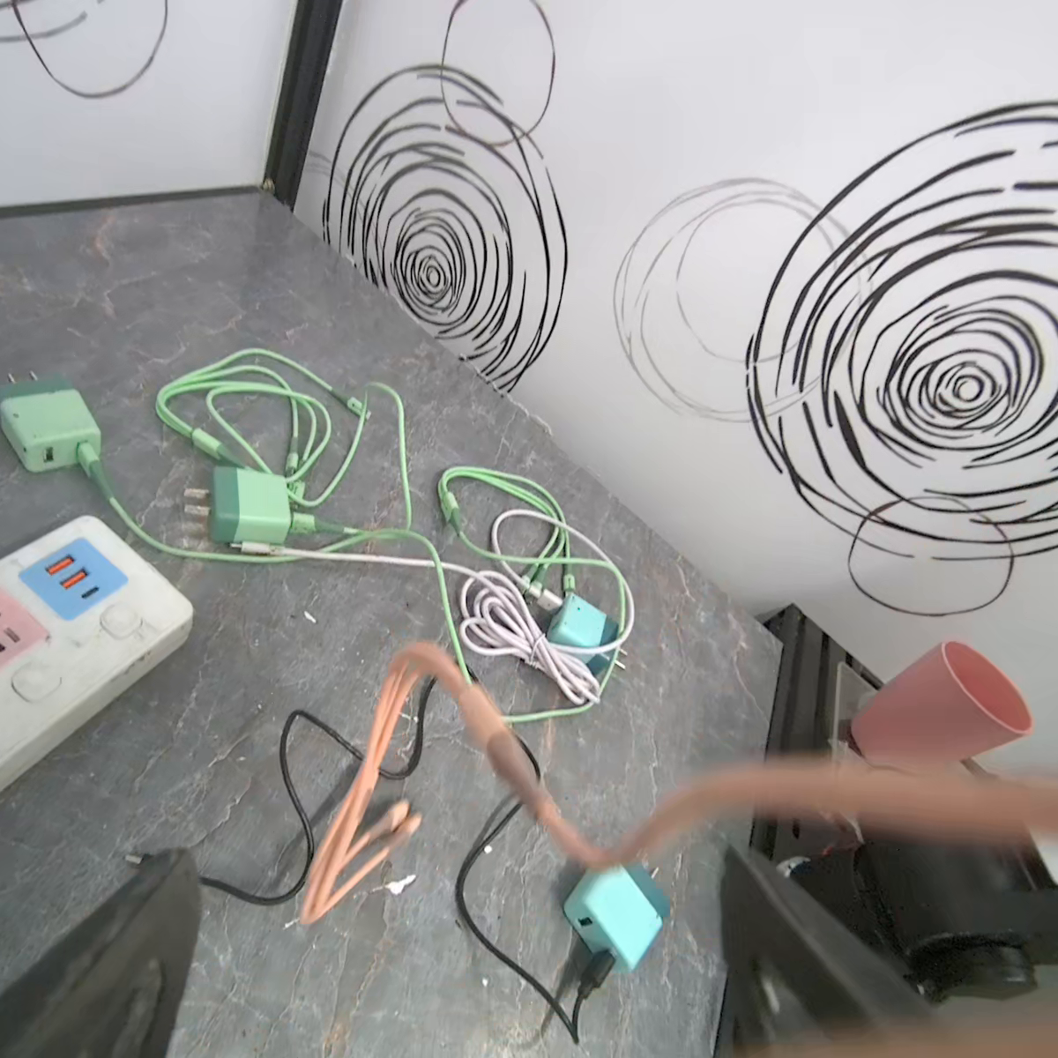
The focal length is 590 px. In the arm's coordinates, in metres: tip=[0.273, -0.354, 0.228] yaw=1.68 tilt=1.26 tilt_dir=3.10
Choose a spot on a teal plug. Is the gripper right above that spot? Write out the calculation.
Teal plug: pixel (615, 905)
Going straight down, the gripper lands at: (233, 1030)
Gap right in the picture ≈ 0.182 m
Gap up in the picture ≈ 0.053 m
Picture right, in the arm's axes = (cos(yaw), sin(yaw)) = (cos(1.68), sin(1.68)) = (-0.109, 0.994)
Picture up, in the arm's axes = (-sin(yaw), cos(yaw)) = (-0.994, -0.109)
Move = gap right × picture right + gap up × picture up = 0.182 × (-0.109, 0.994) + 0.053 × (-0.994, -0.109) = (-0.073, 0.175) m
Target = tip + move = (0.273, -0.354) + (-0.073, 0.175) = (0.200, -0.179) m
Length of the move = √((-0.073)² + 0.175²) = 0.190 m
Lined up (within 0.02 m)? 0.190 ≥ 0.02, so no
